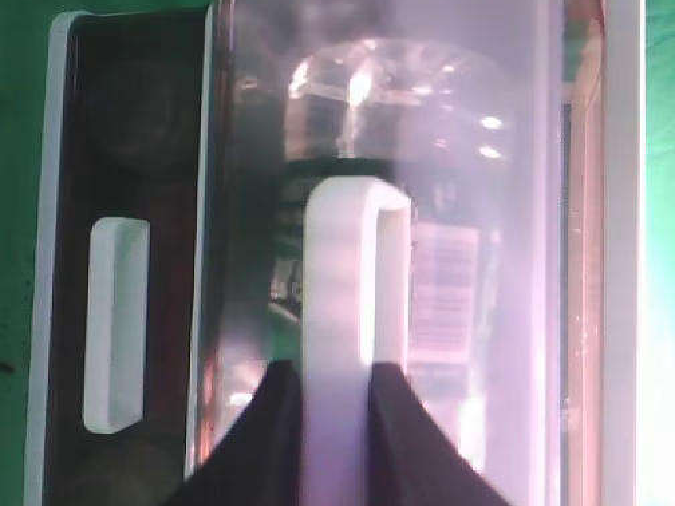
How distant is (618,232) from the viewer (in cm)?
26.9

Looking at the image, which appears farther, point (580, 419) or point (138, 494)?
point (138, 494)

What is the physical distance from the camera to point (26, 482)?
34.1cm

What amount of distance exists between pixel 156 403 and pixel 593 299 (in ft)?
0.686

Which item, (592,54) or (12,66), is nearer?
(592,54)

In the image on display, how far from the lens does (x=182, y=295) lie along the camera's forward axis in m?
0.325

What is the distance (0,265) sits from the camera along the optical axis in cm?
32.3

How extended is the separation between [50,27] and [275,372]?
0.315 metres

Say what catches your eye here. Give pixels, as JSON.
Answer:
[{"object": "clear labelled water bottle", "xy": [386, 134]}, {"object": "pink see-through drawer", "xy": [518, 79]}]

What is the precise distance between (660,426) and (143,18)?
427 mm

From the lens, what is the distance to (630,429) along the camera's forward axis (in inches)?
10.50

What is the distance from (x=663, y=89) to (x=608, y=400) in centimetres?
29.5

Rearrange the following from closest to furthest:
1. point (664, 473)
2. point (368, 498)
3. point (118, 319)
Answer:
1. point (368, 498)
2. point (118, 319)
3. point (664, 473)

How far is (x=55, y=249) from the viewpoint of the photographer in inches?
13.43

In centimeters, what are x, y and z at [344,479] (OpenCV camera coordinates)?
(0.1, 3.5, 10.4)

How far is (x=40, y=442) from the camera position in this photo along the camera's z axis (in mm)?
341

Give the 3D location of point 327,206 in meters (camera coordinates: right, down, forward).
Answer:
(-0.002, -0.008, 0.109)

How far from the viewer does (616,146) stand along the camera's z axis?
0.270m
